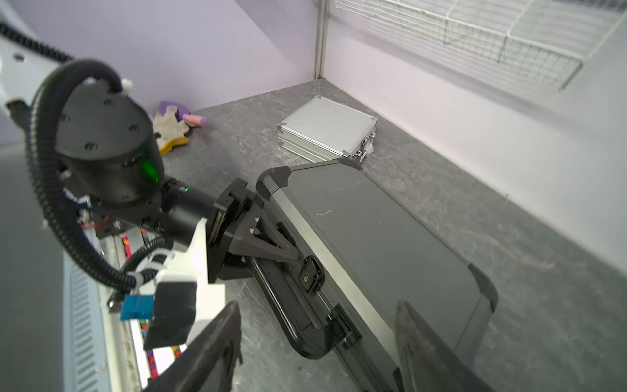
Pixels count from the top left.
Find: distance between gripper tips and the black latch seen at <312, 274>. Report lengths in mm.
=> The gap is 146 mm.
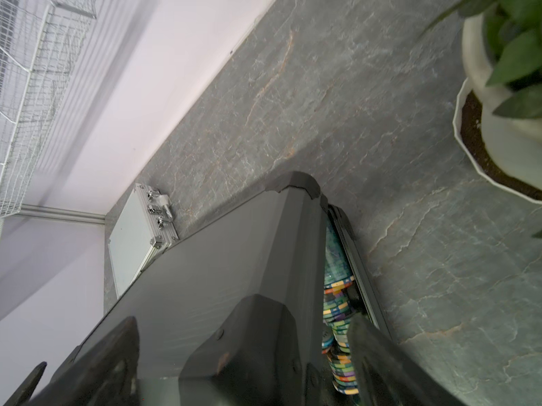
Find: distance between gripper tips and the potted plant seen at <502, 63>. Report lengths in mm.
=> The gap is 136 mm.
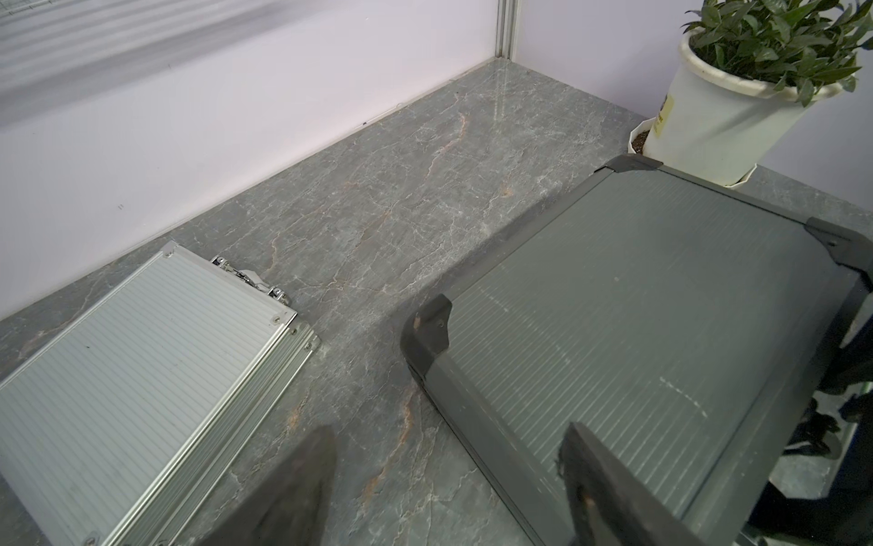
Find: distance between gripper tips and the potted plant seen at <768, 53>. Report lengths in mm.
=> The gap is 443 mm.
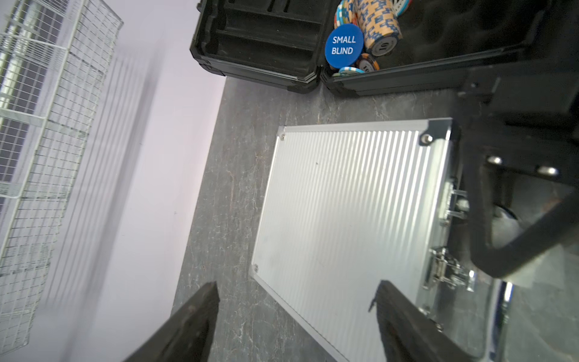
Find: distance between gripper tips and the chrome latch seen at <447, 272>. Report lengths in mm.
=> The gap is 132 mm.
